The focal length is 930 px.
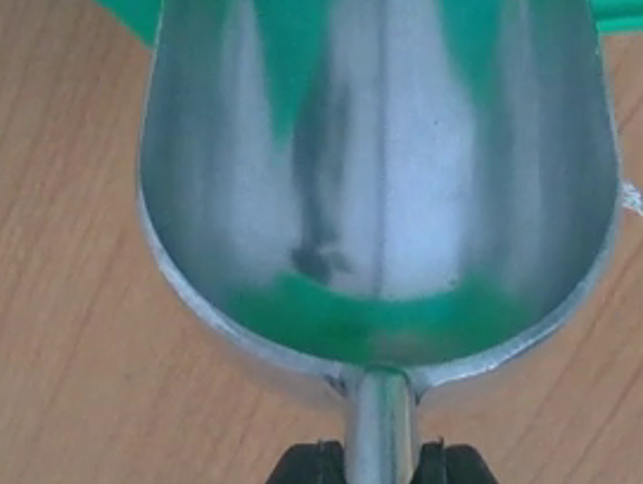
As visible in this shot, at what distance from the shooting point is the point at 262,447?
0.272 meters

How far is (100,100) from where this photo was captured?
0.747 feet

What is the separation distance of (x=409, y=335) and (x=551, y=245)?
0.021m

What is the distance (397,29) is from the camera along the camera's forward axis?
122mm

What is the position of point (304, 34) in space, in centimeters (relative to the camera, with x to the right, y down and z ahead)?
(-0.2, -2.8, 12.3)

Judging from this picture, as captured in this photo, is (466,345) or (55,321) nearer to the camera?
(466,345)

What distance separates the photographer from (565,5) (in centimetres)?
12.2

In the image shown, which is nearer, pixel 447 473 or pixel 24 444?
pixel 447 473

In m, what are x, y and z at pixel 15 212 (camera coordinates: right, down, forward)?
(-0.079, -0.008, 0.247)

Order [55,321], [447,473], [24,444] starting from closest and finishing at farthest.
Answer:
[447,473] < [55,321] < [24,444]

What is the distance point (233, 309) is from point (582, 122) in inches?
1.97

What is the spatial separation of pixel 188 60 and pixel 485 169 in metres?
0.042

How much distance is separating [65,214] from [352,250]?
5.83 inches

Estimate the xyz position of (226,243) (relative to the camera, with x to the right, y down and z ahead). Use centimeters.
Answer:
(-1.2, 0.0, 11.6)

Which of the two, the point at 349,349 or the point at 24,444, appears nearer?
the point at 349,349

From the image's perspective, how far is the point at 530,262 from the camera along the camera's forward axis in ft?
0.368

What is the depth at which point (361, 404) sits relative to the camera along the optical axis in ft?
0.313

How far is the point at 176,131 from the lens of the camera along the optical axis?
0.395 ft

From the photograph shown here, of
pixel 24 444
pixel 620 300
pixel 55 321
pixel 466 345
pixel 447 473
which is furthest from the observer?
pixel 24 444

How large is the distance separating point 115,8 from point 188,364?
5.22 inches

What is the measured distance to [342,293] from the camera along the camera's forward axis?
0.113 m

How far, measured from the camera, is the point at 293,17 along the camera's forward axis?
0.123 m
